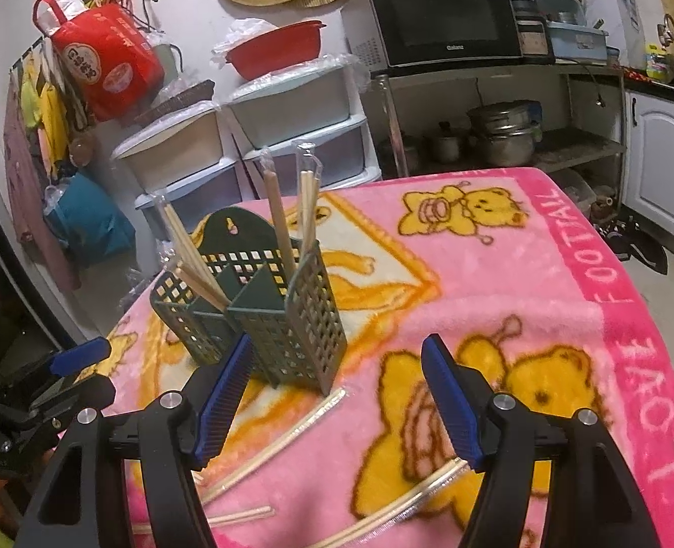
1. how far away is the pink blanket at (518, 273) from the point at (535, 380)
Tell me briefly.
That's roughly 147 millimetres.
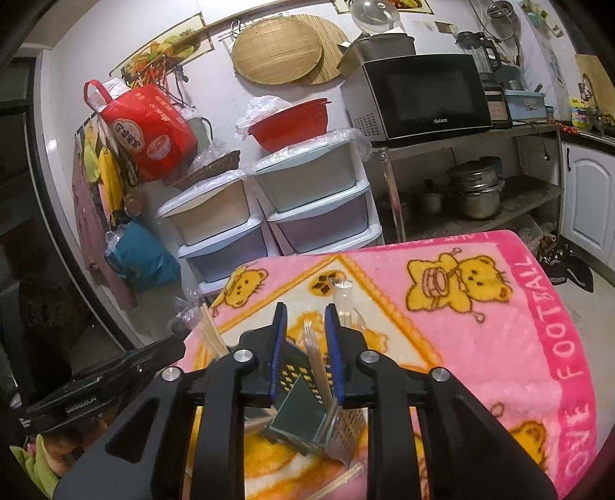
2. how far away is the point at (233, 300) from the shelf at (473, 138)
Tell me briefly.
That's roughly 915 millimetres.
